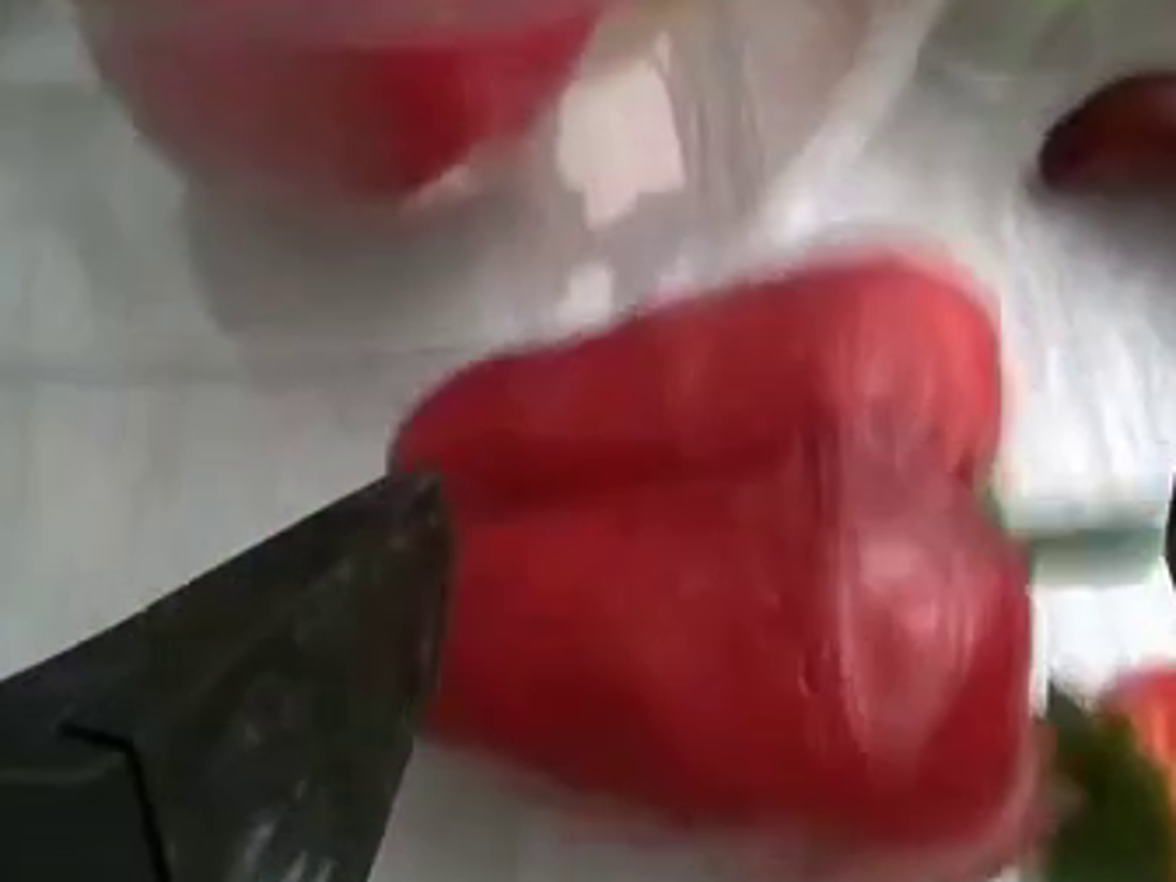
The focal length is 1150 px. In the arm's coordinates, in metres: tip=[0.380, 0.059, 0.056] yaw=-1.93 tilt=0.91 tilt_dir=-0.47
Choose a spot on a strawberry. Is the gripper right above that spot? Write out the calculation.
Strawberry: pixel (1167, 792)
Spot straight below the gripper: (803, 522)
Offset right in the picture ≈ 0.053 m
Offset up in the picture ≈ -0.017 m
Picture right, in the arm's axes = (cos(yaw), sin(yaw)) = (cos(-1.93), sin(-1.93)) = (-0.352, -0.936)
Picture up, in the arm's axes = (-sin(yaw), cos(yaw)) = (0.936, -0.352)
Move = offset right · picture right + offset up · picture up = 0.053 · (-0.352, -0.936) + (-0.017) · (0.936, -0.352) = (-0.035, -0.044) m
Goal = tip + move = (0.380, 0.059) + (-0.035, -0.044) = (0.345, 0.015) m
Distance to move = √((-0.035)² + (-0.044)²) = 0.056 m
Lined up (within 0.02 m)? 0.056 ≥ 0.02, so no
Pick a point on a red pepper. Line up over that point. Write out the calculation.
Red pepper: pixel (747, 561)
Spot straight below the gripper: (803, 522)
Offset right in the picture ≈ -0.004 m
Offset up in the picture ≈ -0.003 m
Picture right, in the arm's axes = (cos(yaw), sin(yaw)) = (cos(-1.93), sin(-1.93)) = (-0.352, -0.936)
Picture up, in the arm's axes = (-sin(yaw), cos(yaw)) = (0.936, -0.352)
Move = offset right · picture right + offset up · picture up = -0.004 · (-0.352, -0.936) + (-0.003) · (0.936, -0.352) = (-0.001, 0.005) m
Goal = tip + move = (0.380, 0.059) + (-0.001, 0.005) = (0.379, 0.064) m
Distance to move = √((-0.001)² + 0.005²) = 0.005 m
Already lined up (within 0.02 m)? 0.005 < 0.02, so yes
